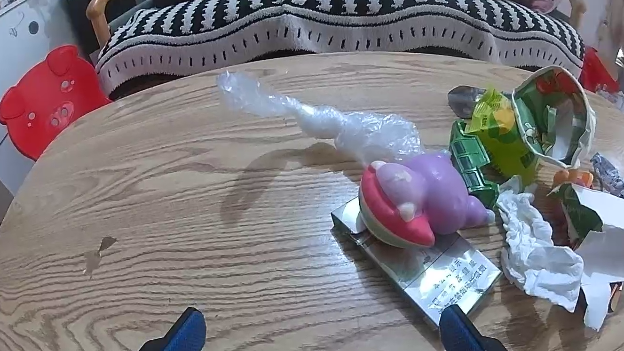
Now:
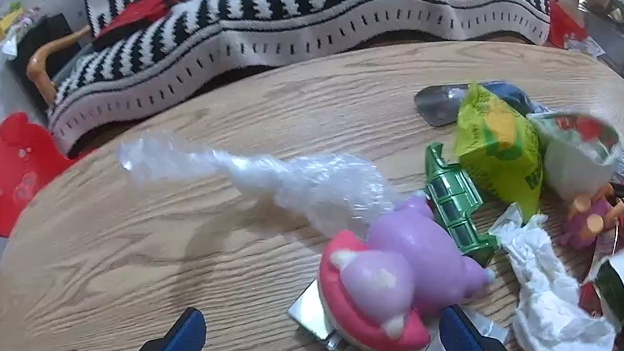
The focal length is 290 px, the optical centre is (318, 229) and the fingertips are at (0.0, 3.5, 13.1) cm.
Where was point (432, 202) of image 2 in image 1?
[453, 156]
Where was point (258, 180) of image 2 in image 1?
[322, 123]
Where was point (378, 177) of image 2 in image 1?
[417, 133]
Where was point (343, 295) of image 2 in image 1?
[375, 186]
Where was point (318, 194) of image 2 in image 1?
[370, 139]
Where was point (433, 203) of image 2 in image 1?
[453, 157]
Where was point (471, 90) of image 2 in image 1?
[488, 91]
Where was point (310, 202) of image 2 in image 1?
[362, 144]
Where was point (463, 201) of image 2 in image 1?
[475, 158]
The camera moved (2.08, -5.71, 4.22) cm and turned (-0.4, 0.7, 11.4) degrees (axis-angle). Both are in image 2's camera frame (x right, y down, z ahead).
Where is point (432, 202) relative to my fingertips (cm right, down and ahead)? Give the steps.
Same point in image 1: (453, 156)
Lens distortion: too large to triangulate
Depth ≈ 14.9 cm
Right of the camera ≈ 6.2 cm
Down from the camera ≈ -1.5 cm
From the fingertips = (right, down, depth) - fingertips = (6.2, -1.5, 14.9) - (0.0, 3.5, 13.1) = (6.2, -5.0, 1.8) cm
Between the fingers? no
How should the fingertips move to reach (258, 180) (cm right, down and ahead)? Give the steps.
Same point in image 1: (322, 123)
Lens distortion: too large to triangulate
Depth ≈ 17.8 cm
Right of the camera = (x - centre x) × depth / focal length = (258 - 318) × 17.8 / 290 = -3.7 cm
Down from the camera = (y - centre y) × depth / focal length = (180 - 229) × 17.8 / 290 = -3.0 cm
From the fingertips = (right, down, depth) - fingertips = (-3.7, -3.0, 17.8) - (0.0, 3.5, 13.1) = (-3.7, -6.5, 4.7) cm
Between the fingers? no
